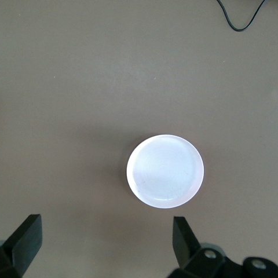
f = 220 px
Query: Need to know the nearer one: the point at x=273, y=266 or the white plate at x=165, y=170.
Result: the point at x=273, y=266
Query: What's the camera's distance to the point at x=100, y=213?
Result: approximately 586 mm
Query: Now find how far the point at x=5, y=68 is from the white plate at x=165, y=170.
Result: approximately 468 mm
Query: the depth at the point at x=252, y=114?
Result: approximately 545 mm
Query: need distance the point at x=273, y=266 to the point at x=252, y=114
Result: approximately 507 mm
